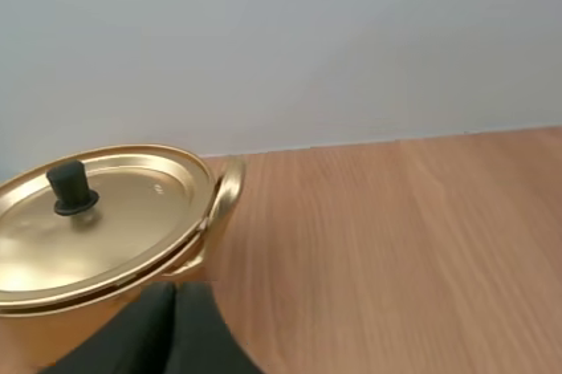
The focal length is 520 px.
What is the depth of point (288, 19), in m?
0.439
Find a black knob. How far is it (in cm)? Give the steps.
Location: (72, 187)
Edges: (59, 163), (80, 212)
Size in the image = √((80 - 59)² + (212 - 163)²) = 53 px
Physical size ≈ 3.1 cm
Distance = focal length × physical size / size in the image = 520 × 3.1 / 53 = 30.4 cm
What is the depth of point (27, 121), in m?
0.520
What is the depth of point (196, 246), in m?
0.281
